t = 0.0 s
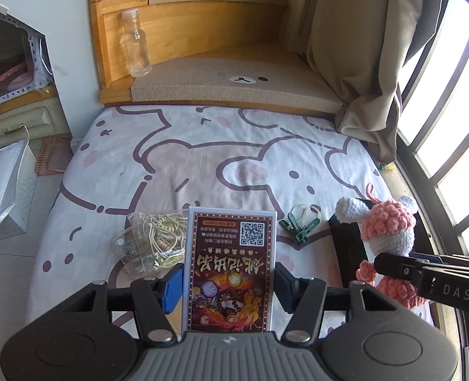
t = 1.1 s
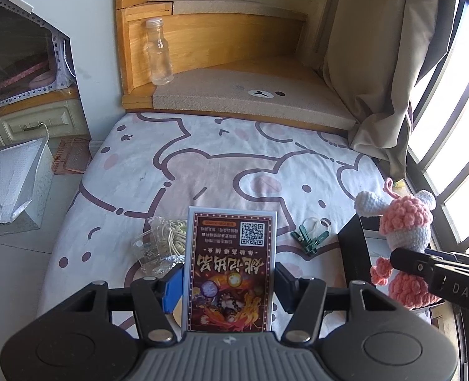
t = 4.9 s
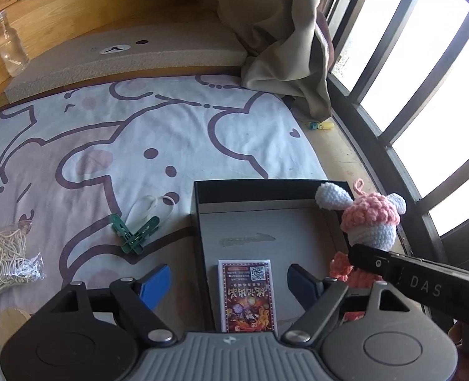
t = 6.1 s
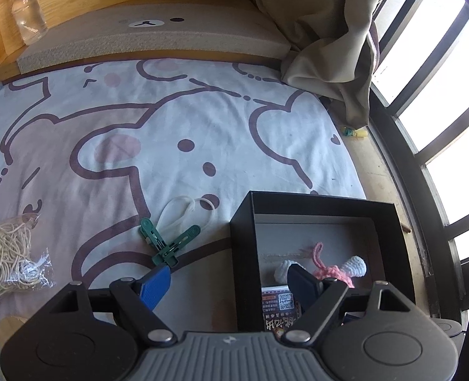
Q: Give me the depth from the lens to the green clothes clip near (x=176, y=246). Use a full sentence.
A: Relative to the camera, the green clothes clip near (x=176, y=246) sits at a depth of 20 cm.
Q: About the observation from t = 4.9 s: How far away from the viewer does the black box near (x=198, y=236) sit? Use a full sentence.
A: The depth of the black box near (x=198, y=236) is 21 cm.
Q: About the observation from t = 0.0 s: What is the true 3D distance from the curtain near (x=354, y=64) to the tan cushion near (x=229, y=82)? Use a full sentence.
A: The distance of the curtain near (x=354, y=64) from the tan cushion near (x=229, y=82) is about 38 cm.
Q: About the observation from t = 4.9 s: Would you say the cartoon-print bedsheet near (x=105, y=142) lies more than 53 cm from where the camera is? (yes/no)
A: No.
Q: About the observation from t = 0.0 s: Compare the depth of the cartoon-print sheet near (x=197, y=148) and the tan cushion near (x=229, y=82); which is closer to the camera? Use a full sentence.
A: Comparing the cartoon-print sheet near (x=197, y=148) with the tan cushion near (x=229, y=82), the nearer to the camera is the cartoon-print sheet.
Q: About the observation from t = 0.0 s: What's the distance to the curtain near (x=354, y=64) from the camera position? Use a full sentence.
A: The photo places the curtain near (x=354, y=64) at a depth of 55 cm.
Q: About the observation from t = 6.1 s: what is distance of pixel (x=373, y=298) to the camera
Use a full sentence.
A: The z-distance from the camera to pixel (x=373, y=298) is 7 cm.
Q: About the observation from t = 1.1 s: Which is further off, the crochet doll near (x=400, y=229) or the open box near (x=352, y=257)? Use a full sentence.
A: Ranking the crochet doll near (x=400, y=229) and the open box near (x=352, y=257) by depth, the farther comes out as the open box.
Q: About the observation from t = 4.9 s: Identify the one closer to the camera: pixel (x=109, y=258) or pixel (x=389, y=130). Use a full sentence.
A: Of pixel (x=109, y=258) and pixel (x=389, y=130), the camera is closer to pixel (x=109, y=258).
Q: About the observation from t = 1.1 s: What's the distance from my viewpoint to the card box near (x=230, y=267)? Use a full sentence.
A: Along the camera's viewing axis, the card box near (x=230, y=267) is 13 cm out.
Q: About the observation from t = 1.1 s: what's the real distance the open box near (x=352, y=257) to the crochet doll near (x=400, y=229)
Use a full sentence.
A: The segment joining the open box near (x=352, y=257) and the crochet doll near (x=400, y=229) has a length of 19 cm.
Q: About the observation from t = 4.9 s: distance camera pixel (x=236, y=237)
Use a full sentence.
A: From the lens, pixel (x=236, y=237) is about 27 cm away.
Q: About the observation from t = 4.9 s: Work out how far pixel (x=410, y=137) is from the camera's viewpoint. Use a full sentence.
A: Looking through the camera, pixel (x=410, y=137) is about 34 cm away.
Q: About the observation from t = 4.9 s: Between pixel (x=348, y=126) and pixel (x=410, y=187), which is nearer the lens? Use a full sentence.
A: Of pixel (x=410, y=187) and pixel (x=348, y=126), the shallower in depth is pixel (x=410, y=187).
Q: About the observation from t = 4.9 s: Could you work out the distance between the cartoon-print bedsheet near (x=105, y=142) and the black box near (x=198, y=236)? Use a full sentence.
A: The distance from the cartoon-print bedsheet near (x=105, y=142) to the black box near (x=198, y=236) is 23 cm.
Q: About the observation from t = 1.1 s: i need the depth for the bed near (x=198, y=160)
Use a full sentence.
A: Along the camera's viewing axis, the bed near (x=198, y=160) is 46 cm out.
